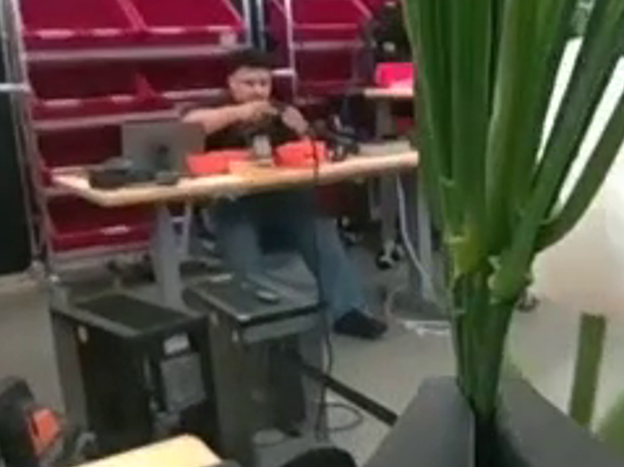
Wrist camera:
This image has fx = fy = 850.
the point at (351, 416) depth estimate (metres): 2.79
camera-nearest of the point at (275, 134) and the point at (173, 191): point at (173, 191)
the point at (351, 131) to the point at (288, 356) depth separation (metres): 1.32
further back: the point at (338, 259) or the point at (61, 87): point at (61, 87)
